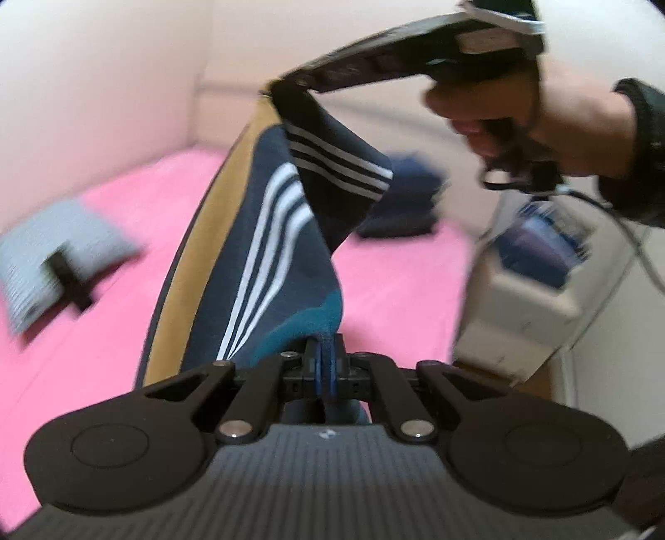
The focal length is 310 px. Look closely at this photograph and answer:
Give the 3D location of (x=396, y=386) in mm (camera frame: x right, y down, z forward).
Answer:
(18, 31, 84)

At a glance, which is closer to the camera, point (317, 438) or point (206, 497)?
point (206, 497)

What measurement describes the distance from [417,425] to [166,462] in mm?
55

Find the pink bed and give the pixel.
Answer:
[104,332]

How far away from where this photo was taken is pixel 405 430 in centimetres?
6.2

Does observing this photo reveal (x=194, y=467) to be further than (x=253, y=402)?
No

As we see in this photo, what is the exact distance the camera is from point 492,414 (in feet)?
0.21

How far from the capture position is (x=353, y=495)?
0.04 metres

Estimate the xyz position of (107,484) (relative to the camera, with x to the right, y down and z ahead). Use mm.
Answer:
(-43, 39, 36)

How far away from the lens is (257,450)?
0.06 metres

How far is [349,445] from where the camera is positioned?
0.06 metres

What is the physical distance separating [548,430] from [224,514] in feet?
0.23

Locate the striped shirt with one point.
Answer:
(266, 256)

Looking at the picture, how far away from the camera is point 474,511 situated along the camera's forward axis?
0.122 feet

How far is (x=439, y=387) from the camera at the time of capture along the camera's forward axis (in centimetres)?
8.3

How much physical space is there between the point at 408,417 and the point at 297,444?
1.07 inches

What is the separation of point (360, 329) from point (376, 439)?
1.944 feet

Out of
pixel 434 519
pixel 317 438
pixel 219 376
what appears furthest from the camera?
pixel 219 376

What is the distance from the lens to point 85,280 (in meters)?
0.56
